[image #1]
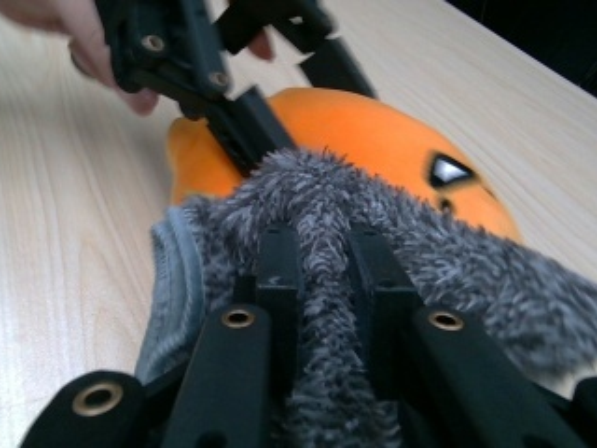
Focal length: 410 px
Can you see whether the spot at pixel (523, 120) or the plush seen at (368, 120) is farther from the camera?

The spot at pixel (523, 120) is farther.

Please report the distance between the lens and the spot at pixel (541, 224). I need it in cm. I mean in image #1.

28.8 cm, roughly.

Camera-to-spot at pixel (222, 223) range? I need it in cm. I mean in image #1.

It's roughly 9.7 cm from the lens.

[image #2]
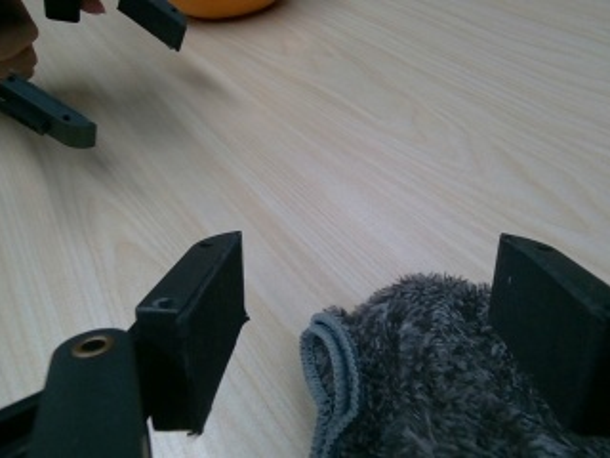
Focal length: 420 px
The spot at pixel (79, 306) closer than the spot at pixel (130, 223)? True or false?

true

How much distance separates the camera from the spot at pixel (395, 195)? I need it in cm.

Close to 20.7 cm.

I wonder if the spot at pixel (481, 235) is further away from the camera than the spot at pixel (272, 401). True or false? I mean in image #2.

true

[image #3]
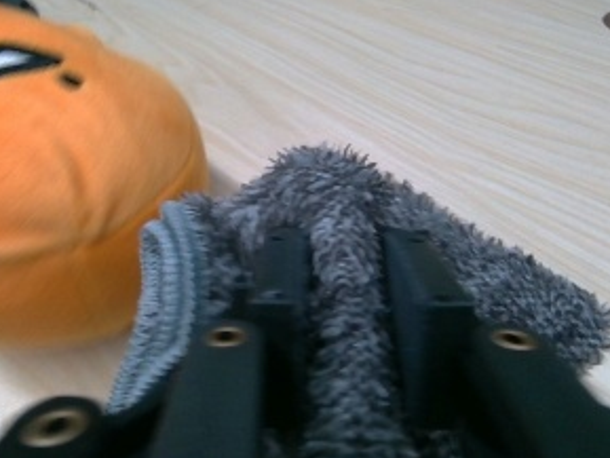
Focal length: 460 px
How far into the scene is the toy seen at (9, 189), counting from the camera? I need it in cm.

It's roughly 11.7 cm from the lens.

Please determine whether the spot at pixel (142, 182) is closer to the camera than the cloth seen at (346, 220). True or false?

false

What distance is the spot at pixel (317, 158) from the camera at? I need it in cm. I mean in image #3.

It's 12.9 cm away.

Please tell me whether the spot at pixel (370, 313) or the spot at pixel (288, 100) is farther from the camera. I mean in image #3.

The spot at pixel (288, 100) is farther.

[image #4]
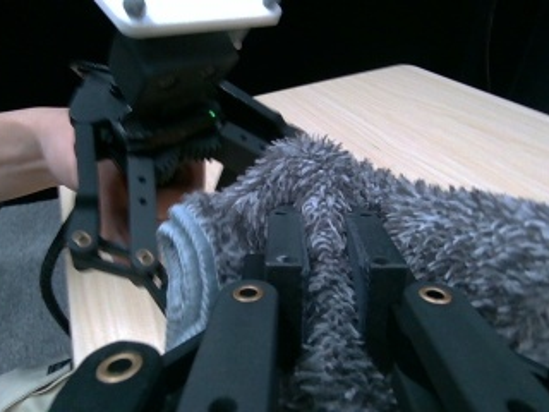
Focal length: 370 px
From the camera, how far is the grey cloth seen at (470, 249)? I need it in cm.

It's roughly 8.7 cm from the lens.

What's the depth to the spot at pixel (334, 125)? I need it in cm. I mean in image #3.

About 26.9 cm from the camera.

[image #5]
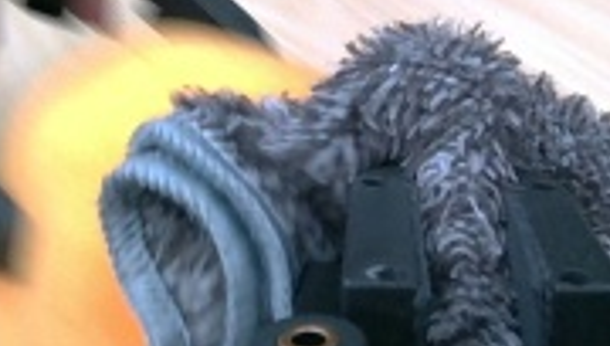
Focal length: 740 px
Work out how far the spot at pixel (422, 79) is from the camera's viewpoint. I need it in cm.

I'd say 11.7 cm.

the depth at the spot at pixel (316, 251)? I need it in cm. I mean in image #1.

About 9.4 cm.

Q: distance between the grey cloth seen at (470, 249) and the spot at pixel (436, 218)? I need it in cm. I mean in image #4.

Just about 1.1 cm.

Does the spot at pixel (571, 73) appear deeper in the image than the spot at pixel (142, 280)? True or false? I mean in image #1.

true

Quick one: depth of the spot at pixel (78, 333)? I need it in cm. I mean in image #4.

Looks like 25.6 cm.

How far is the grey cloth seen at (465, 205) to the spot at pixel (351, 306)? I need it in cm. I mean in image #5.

approx 2.8 cm

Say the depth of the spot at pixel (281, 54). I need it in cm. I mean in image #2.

Estimated at 31.5 cm.

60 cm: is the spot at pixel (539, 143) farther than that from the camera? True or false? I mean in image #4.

false

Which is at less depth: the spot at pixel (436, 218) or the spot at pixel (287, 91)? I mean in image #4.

Looks like the spot at pixel (436, 218).

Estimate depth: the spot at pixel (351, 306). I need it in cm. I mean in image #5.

The spot at pixel (351, 306) sits about 7.3 cm away.

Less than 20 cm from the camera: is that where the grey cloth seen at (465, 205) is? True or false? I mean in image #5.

true

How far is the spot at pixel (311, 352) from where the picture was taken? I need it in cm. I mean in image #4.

It's 7.6 cm away.

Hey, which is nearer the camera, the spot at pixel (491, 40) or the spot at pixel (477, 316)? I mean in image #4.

It's the spot at pixel (477, 316).

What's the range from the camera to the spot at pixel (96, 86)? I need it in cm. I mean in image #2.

I'd say 31.3 cm.

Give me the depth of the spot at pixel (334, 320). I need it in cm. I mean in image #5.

It's 7.2 cm away.

